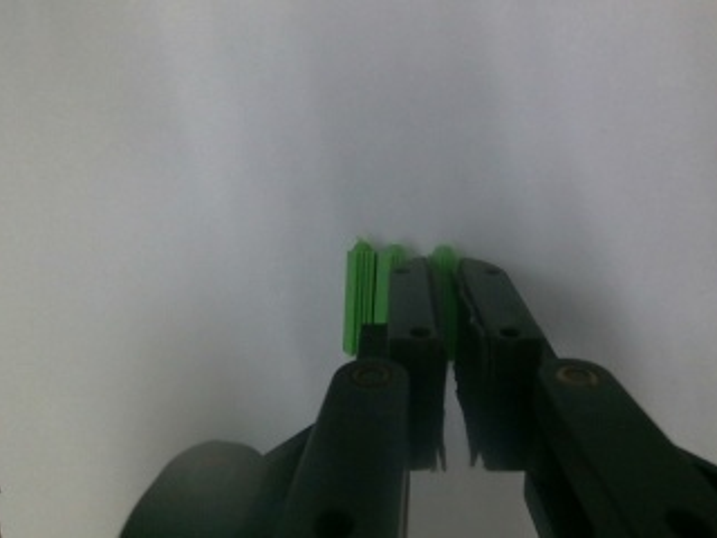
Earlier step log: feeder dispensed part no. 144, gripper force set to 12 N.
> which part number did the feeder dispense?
part no. 144
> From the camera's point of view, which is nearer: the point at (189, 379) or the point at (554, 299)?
The point at (554, 299), I think.
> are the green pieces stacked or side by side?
side by side
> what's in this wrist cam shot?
A dark two-jaw gripper is reaching over a few small bright green ribbed pieces lined up side by side on a plain pale surface.
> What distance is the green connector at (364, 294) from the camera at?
Maybe 100 millimeters.
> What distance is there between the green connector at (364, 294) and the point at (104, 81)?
That's roughly 95 millimeters.
